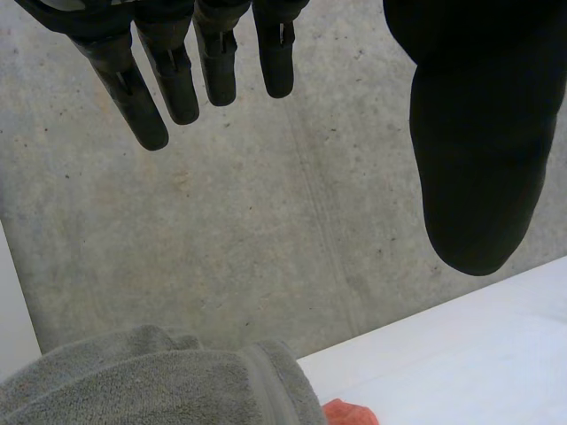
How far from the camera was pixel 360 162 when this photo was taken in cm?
73.7

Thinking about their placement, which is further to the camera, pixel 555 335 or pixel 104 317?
pixel 104 317

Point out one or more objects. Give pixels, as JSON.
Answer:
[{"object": "grey towel", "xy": [159, 381]}]

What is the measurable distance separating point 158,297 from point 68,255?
0.179 metres

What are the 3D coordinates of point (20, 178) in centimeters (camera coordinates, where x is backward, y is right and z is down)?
(-62.4, -47.7, -6.7)

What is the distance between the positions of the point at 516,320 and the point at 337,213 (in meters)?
0.364

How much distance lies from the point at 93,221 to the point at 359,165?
1.755ft

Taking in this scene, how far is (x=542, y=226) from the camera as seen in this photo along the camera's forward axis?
81.0cm

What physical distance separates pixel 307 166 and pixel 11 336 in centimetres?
59.5

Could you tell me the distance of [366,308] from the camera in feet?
2.389

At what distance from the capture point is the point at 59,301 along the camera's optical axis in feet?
2.061

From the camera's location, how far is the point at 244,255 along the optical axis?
0.688 metres

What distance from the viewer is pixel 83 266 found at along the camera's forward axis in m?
0.637

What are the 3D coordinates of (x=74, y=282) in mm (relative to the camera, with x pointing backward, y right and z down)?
(-633, -385, 122)

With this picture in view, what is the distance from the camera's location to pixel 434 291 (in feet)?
2.482

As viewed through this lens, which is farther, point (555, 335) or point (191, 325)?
point (191, 325)

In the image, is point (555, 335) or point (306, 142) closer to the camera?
point (555, 335)

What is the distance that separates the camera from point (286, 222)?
705 mm
